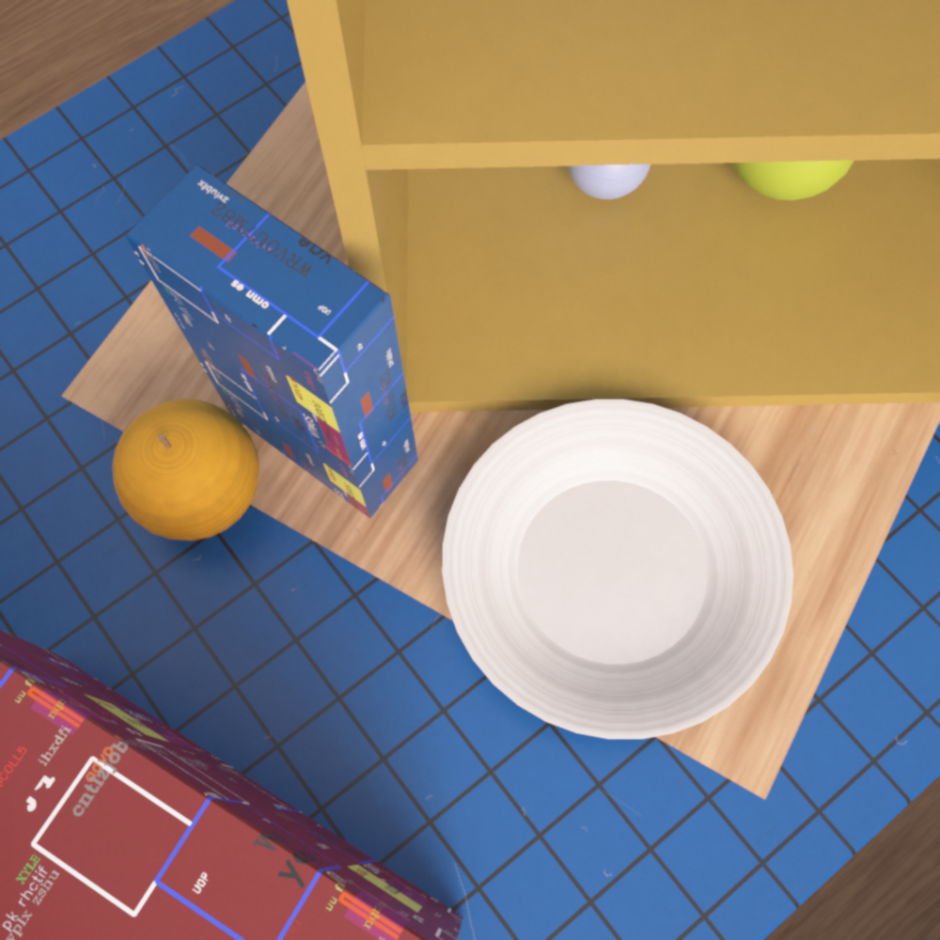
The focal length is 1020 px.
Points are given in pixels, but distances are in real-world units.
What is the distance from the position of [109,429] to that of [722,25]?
333 millimetres

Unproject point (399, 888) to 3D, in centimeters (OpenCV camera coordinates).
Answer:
(-2.6, 15.1, 37.0)

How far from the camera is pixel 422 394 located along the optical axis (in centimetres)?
48.9

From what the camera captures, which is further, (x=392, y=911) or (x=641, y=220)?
(x=641, y=220)

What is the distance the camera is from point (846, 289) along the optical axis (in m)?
0.506

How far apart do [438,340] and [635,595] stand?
0.154 m

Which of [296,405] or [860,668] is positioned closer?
[296,405]

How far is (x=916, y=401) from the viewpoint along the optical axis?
49.6cm

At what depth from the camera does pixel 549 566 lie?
468 mm

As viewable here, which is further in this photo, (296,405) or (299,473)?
(299,473)

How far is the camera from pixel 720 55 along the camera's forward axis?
317 millimetres

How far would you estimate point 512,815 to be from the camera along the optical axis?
435mm

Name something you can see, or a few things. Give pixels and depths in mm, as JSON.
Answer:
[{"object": "plate", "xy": [618, 569], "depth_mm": 467}]

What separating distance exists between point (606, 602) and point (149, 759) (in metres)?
0.228

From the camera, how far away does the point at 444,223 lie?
52.1cm

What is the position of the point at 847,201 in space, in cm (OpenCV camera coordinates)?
(19.3, -13.7, 52.3)

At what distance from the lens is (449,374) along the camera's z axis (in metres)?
0.492

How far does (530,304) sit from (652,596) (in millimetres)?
155
